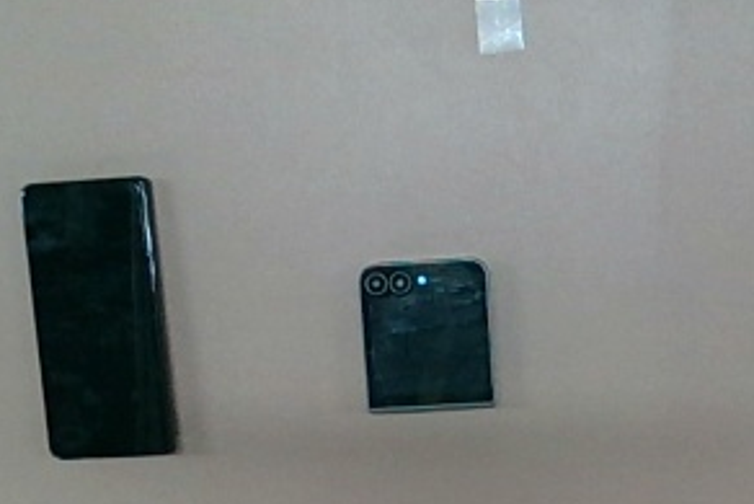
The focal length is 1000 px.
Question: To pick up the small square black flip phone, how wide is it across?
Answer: Something like 0.070 meters.

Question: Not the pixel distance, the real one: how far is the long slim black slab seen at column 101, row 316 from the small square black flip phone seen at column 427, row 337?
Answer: Just about 0.184 meters.

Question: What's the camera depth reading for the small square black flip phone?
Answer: About 0.565 meters from the camera.

